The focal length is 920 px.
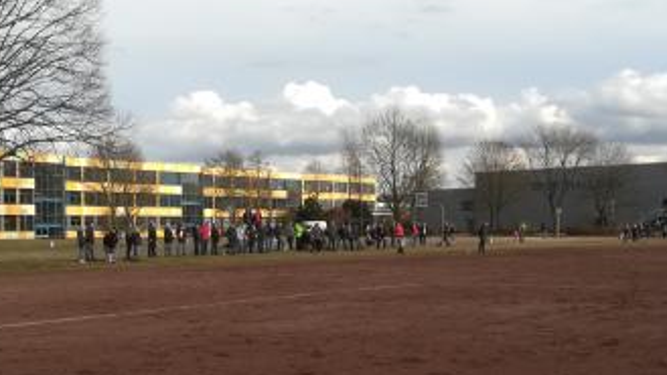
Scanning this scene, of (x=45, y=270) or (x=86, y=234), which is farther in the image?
(x=86, y=234)

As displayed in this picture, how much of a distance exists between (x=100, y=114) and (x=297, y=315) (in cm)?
2023

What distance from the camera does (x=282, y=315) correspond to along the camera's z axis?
56.3ft

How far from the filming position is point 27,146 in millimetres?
34780

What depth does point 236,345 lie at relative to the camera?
1294 cm

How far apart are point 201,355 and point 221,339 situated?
1.71 meters

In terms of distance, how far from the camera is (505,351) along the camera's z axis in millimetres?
11992

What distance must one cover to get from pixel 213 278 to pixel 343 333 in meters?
14.9

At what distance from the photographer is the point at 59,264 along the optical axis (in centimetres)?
3719

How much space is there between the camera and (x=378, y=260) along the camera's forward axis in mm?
41002

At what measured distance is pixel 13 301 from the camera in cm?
2089

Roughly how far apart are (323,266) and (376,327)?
21177mm

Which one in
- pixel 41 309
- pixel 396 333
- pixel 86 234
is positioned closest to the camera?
pixel 396 333

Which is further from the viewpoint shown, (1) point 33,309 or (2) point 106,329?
(1) point 33,309

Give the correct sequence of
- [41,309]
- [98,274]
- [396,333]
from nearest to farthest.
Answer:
[396,333]
[41,309]
[98,274]

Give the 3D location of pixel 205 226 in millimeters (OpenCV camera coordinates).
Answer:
(-6800, 2063, 48944)

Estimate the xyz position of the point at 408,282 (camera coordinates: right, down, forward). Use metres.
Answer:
(2.11, 2.69, 25.92)

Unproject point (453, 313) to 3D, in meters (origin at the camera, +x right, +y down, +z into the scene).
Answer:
(2.23, 2.35, 17.14)

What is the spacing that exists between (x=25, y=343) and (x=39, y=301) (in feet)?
25.9

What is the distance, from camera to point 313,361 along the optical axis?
37.2ft

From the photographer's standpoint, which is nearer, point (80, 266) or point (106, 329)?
point (106, 329)

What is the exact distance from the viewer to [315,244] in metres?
52.0

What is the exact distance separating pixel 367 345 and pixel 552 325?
372 cm
